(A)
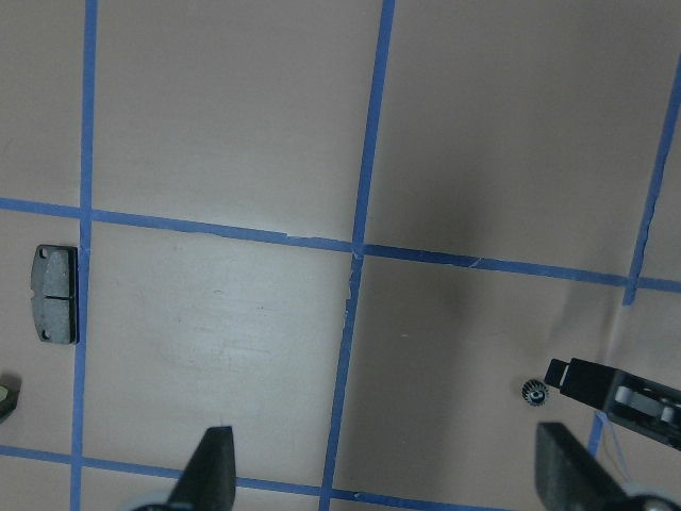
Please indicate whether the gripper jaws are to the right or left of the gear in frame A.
left
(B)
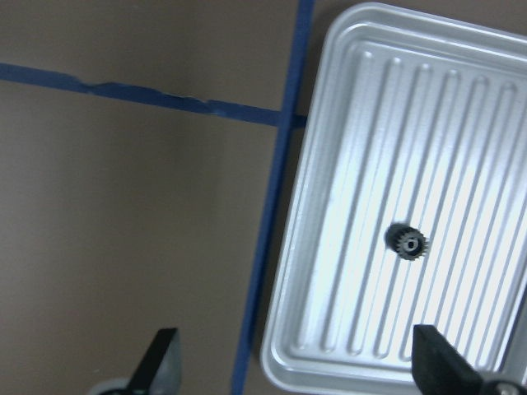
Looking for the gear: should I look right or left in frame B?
right
